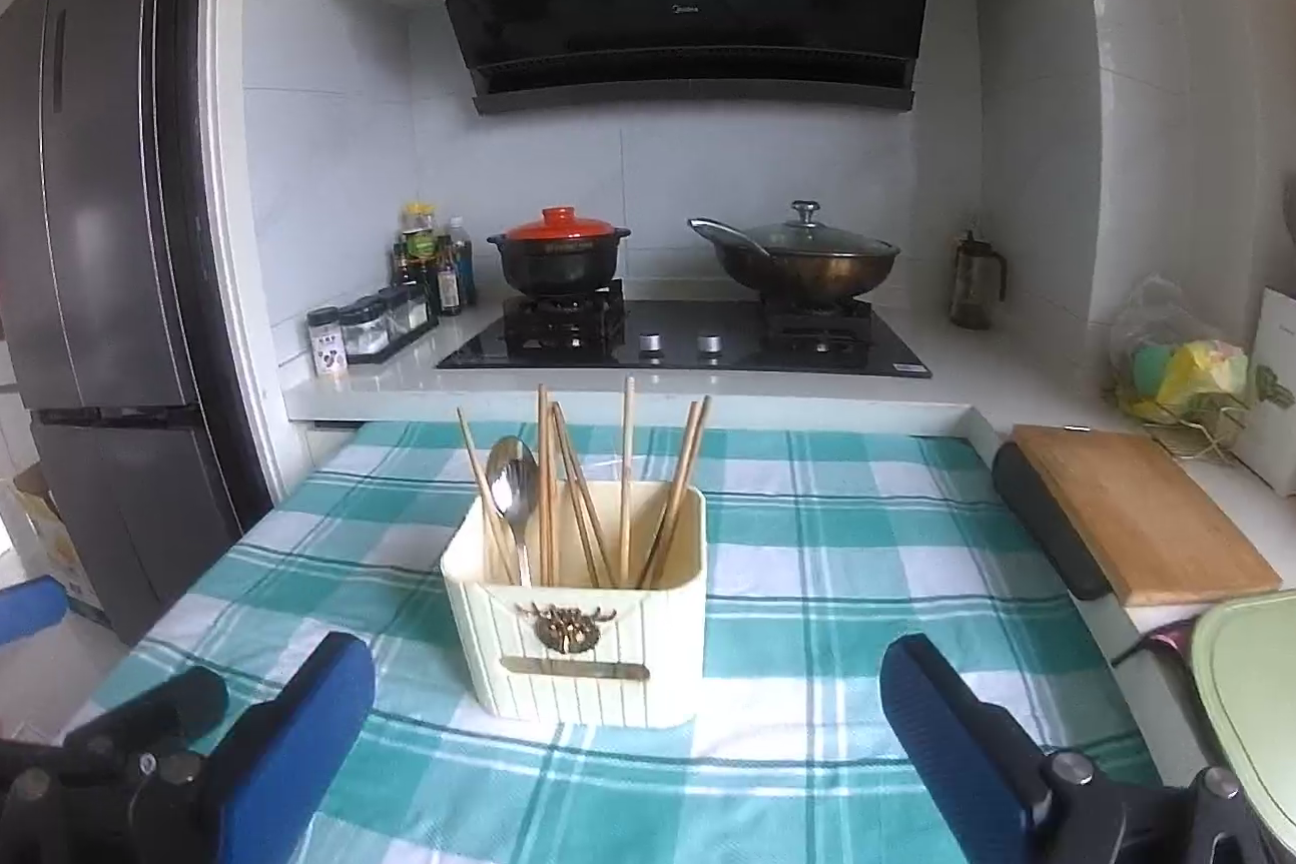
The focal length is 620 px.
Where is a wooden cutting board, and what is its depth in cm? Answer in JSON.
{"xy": [1137, 518], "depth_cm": 42.4}
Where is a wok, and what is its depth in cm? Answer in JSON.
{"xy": [801, 262], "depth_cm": 85.9}
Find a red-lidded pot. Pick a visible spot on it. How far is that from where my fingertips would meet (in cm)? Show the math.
Where the fingertips would meet: pixel (629, 622), depth ≈ 12.9 cm
Red-lidded pot: pixel (558, 252), depth ≈ 97.8 cm
Ahead = object depth - fingertip depth = 97.8 - 12.9 = 84.9 cm
Right of the fingertips ≈ -11.1 cm
Down from the fingertips ≈ -36.8 cm
Straight-line distance = sqrt(ahead^2 + right^2 + down^2) = sqrt(84.9^2 + (-11.1)^2 + (-36.8)^2) = 93.2 cm
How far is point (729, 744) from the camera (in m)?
0.377
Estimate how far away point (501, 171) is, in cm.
125.0
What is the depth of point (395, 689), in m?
0.426
